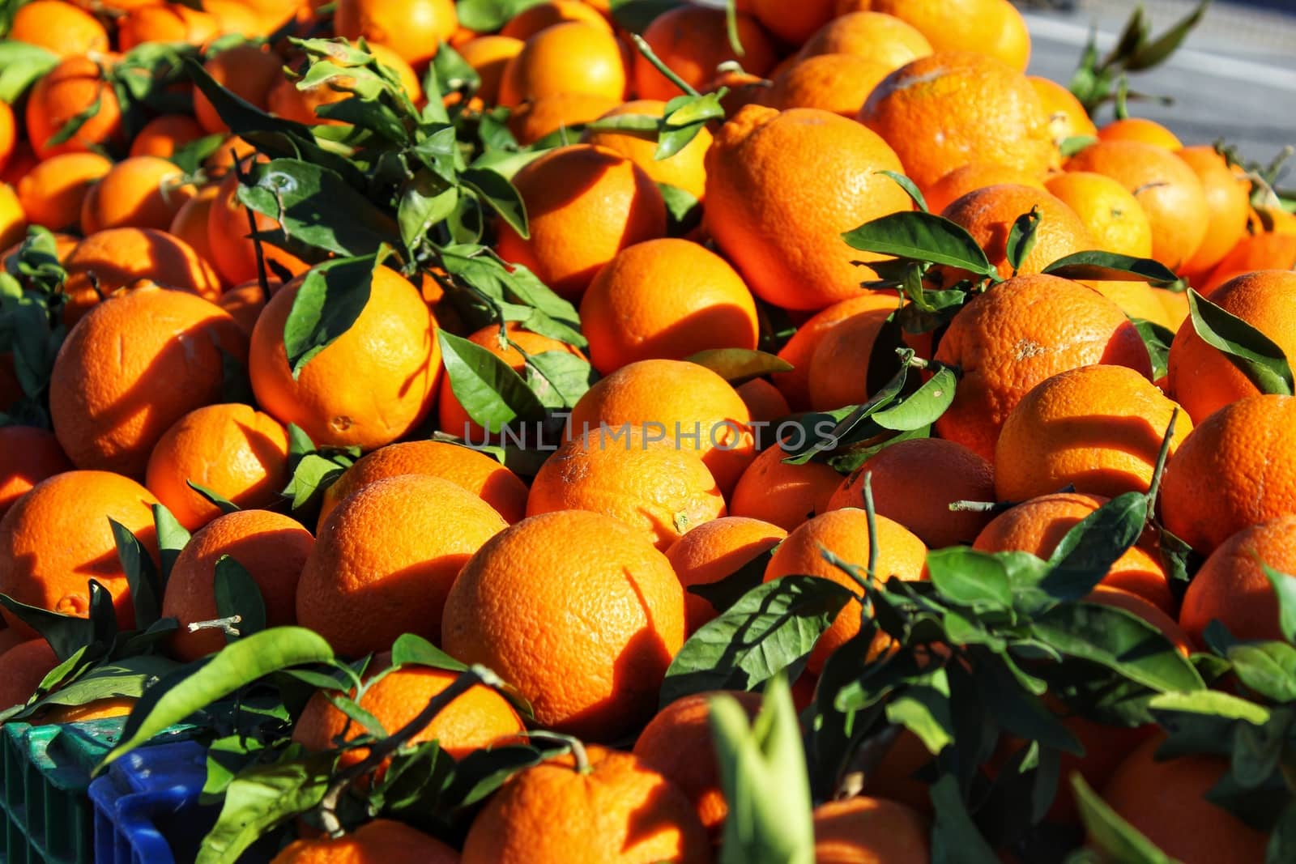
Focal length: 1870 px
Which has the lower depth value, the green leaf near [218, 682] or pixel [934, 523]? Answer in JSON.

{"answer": "green leaf near [218, 682]"}

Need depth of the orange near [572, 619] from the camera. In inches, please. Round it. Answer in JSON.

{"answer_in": 25}

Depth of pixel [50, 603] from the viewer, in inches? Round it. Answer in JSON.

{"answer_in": 33}

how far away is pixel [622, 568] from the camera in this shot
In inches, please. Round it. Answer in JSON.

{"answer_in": 26}

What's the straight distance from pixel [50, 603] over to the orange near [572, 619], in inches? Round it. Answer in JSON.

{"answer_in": 12}

